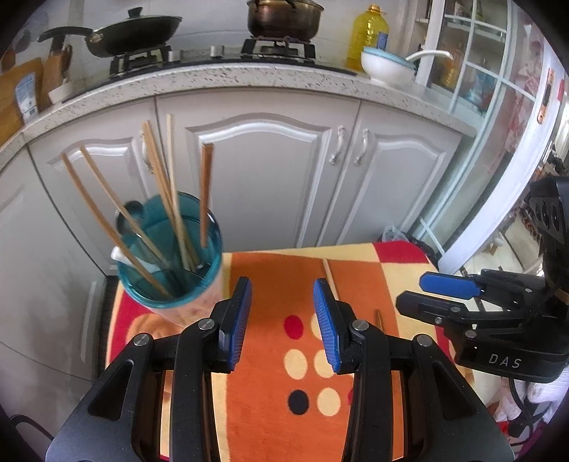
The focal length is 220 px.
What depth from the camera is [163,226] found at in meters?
0.23

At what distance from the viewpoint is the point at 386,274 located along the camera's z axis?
353mm

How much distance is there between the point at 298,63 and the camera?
14.67 inches

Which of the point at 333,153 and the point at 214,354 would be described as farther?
the point at 333,153

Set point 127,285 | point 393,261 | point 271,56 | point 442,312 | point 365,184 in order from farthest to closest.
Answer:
point 365,184 > point 271,56 > point 393,261 > point 127,285 > point 442,312

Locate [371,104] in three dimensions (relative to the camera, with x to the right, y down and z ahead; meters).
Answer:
(0.209, -0.296, 0.413)

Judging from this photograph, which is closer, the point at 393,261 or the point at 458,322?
the point at 458,322

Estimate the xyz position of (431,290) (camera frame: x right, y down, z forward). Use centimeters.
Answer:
(13.1, 5.1, 15.3)

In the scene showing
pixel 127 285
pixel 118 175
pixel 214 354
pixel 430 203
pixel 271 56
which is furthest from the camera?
pixel 430 203

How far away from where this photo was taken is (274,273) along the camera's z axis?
0.34 metres

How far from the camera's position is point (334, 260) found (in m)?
0.36

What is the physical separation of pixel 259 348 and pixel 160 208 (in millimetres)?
213

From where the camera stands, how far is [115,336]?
226 mm

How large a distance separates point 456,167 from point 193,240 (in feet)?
2.84

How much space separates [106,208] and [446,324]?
72.7 cm

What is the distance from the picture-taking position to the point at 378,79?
0.41 m

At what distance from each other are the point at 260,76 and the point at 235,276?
0.35m

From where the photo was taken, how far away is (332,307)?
3.53 inches

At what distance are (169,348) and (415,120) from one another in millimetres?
653

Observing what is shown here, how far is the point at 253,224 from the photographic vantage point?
0.66 m

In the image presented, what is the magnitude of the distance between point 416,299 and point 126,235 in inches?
10.68

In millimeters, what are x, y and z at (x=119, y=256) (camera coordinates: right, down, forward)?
(-156, 23, 168)
